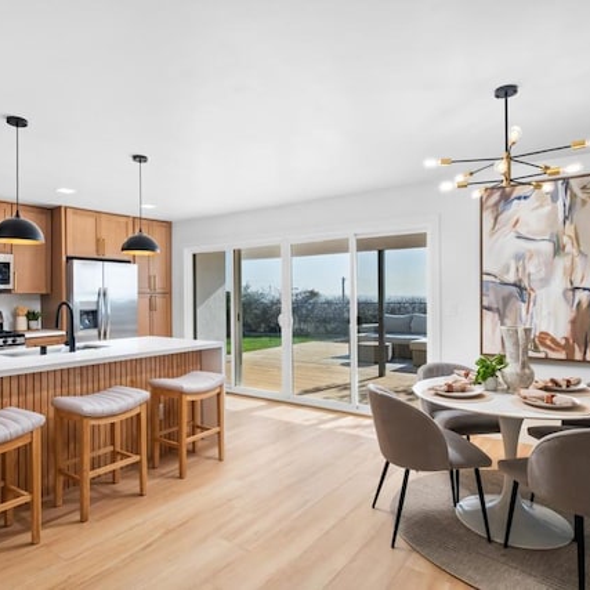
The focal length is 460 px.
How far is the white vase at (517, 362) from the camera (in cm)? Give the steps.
Edges: (516, 325), (518, 391)
Physical size ≈ 36.8 cm
Size in the image = √((518 − 516)² + (391 − 325)²) = 66 px
Distance from the camera = focal length × physical size / size in the image = 460 × 36.8 / 66 = 256.5 cm
